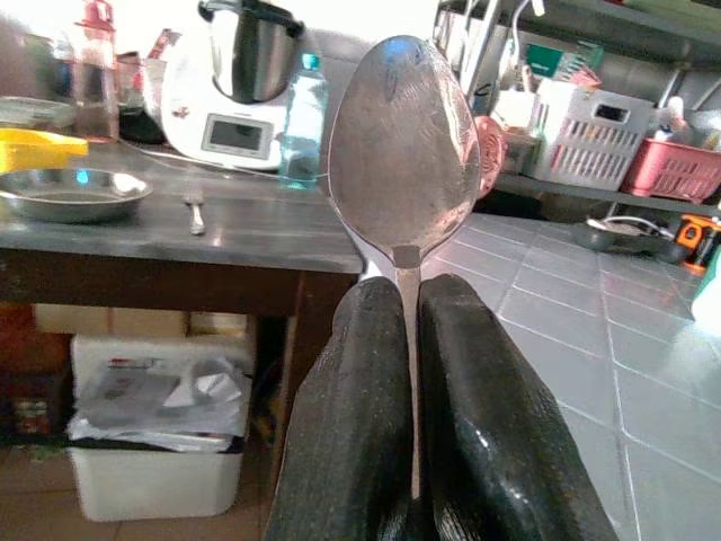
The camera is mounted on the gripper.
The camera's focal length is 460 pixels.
* **the surface at (420, 99) distance from lens:** 12.3 cm
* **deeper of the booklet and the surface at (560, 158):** Not found
* **the surface at (361, 159) depth estimate:** 12.5 cm
